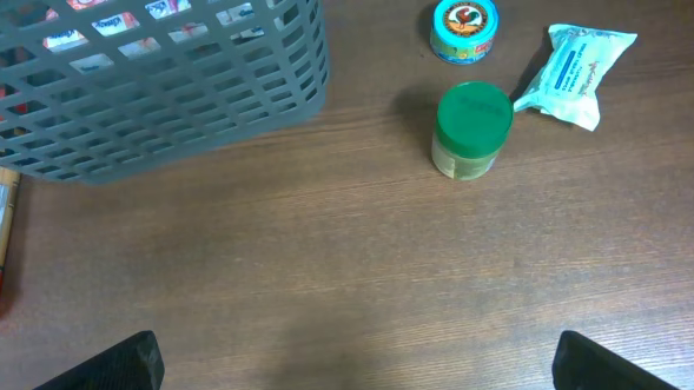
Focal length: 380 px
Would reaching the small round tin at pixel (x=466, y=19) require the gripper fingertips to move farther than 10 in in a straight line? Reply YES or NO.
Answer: YES
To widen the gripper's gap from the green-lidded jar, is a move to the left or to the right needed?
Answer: left
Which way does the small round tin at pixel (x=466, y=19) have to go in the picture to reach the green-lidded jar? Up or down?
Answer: down
